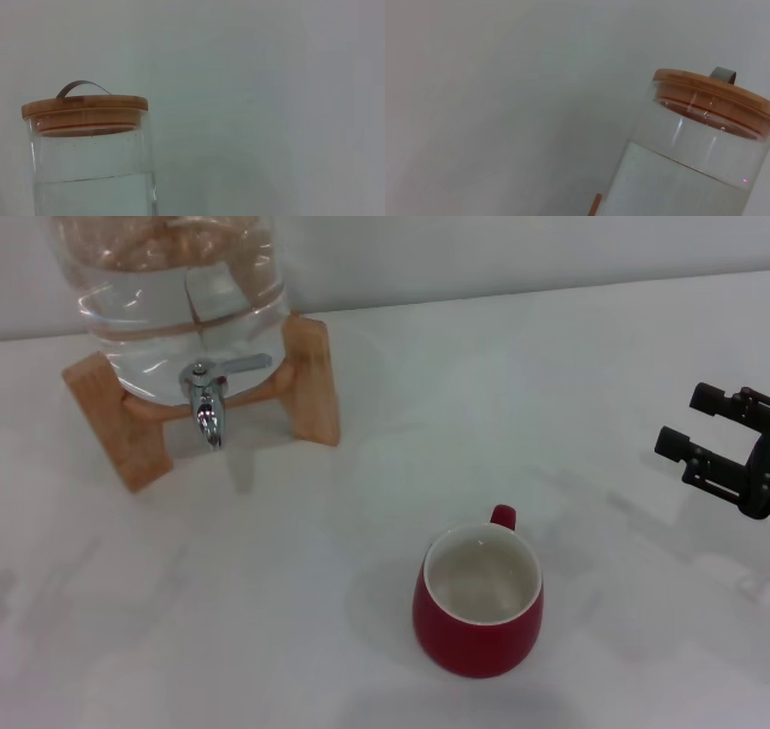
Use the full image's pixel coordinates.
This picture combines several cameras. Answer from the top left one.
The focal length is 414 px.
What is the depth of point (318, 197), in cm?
48.1
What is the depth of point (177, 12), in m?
0.598
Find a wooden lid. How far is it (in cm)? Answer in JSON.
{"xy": [84, 110], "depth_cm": 44.6}
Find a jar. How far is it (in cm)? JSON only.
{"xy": [93, 203], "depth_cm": 45.7}
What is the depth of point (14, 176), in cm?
96.2
